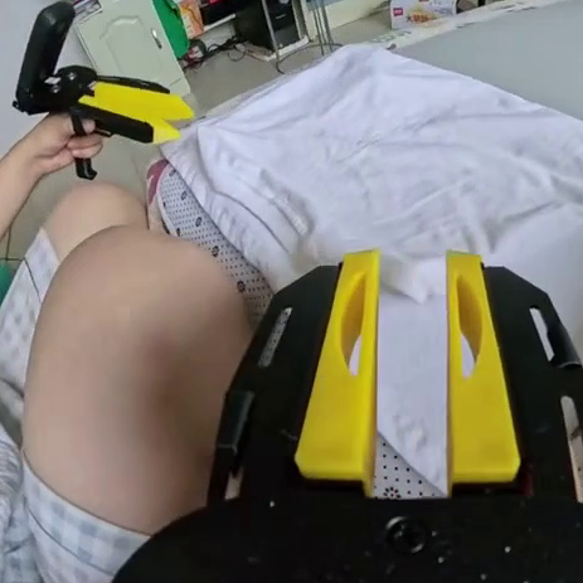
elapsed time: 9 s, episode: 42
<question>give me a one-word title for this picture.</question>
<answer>laundry</answer>
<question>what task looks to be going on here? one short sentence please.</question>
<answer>someone seems to be handling a white cloth on a bed with handheld grippers.</answer>
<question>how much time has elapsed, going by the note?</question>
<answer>9 seconds</answer>
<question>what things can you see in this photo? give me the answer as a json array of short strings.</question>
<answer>["white cloth", "black and yellow gripper", "second handheld gripper", "hand", "bare leg", "checkered clothing", "bed", "white cabinet"]</answer>
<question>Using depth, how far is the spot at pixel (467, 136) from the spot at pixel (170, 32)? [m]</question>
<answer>2.84m</answer>
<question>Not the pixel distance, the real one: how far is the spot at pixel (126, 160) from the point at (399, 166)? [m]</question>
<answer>2.35m</answer>
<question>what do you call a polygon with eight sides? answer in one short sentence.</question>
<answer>a polygon with eight sides is called an octagon.</answer>
